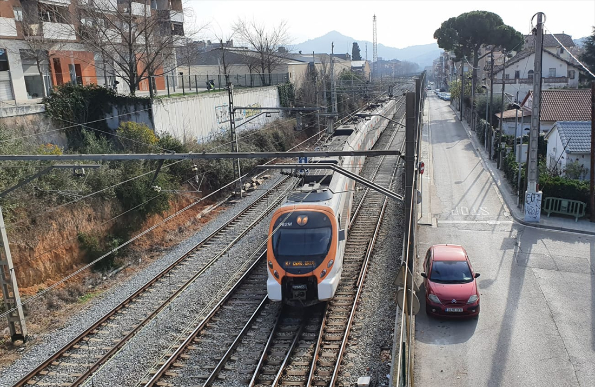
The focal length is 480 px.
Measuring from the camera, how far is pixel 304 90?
47594mm

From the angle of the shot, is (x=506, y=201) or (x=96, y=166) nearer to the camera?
(x=96, y=166)

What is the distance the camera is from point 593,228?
18922 millimetres

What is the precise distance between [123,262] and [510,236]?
14200 millimetres

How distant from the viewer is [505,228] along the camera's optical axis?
746 inches

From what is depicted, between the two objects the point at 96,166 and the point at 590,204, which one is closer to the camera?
the point at 96,166

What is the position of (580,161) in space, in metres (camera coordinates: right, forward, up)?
(13.45, 23.08, 1.51)

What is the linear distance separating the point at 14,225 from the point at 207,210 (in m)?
8.61

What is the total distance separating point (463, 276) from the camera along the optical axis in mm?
12438

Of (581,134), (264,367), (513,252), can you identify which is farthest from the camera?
(581,134)

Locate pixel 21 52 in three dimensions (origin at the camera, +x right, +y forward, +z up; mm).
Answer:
(-14608, 25703, 7498)

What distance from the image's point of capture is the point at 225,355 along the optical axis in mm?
10438

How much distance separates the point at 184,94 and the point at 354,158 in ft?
41.1

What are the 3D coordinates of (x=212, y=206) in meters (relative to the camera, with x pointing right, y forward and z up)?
(-4.02, 22.88, -0.60)

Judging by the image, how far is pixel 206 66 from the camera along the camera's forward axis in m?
51.2

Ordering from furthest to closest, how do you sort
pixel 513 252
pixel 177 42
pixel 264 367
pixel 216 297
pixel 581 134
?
pixel 177 42 > pixel 581 134 > pixel 513 252 > pixel 216 297 > pixel 264 367

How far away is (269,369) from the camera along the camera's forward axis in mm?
10188

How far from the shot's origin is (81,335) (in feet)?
38.6

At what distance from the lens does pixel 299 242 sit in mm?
12094

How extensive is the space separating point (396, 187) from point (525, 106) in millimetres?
17831

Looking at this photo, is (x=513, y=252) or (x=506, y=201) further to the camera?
(x=506, y=201)

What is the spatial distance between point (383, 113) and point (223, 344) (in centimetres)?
2936

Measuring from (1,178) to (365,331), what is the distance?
12.3m
